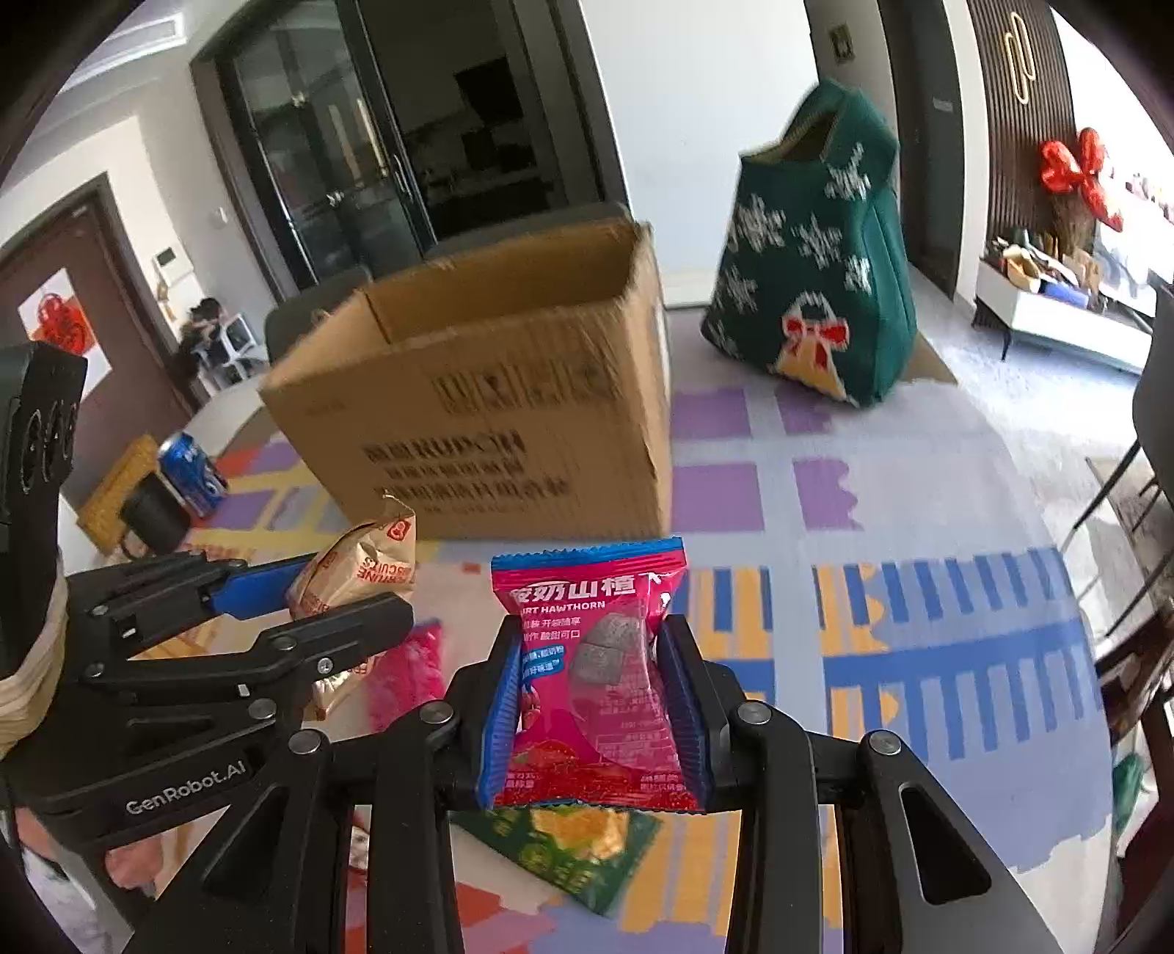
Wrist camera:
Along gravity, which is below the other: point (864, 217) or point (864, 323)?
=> It's point (864, 323).
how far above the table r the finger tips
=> The drop is 3.9 inches.
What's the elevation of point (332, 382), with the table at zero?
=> Its height is 5.6 inches.
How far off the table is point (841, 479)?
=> It's 0.0 inches up.
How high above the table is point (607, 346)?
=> Its height is 5.3 inches.
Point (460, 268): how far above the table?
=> Its height is 5.8 inches.
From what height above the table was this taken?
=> It's 8.5 inches up.
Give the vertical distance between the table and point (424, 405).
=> It's 4.6 inches up.
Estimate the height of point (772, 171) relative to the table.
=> It's 7.1 inches up.
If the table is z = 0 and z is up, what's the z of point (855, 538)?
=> It's 0.0 inches up.
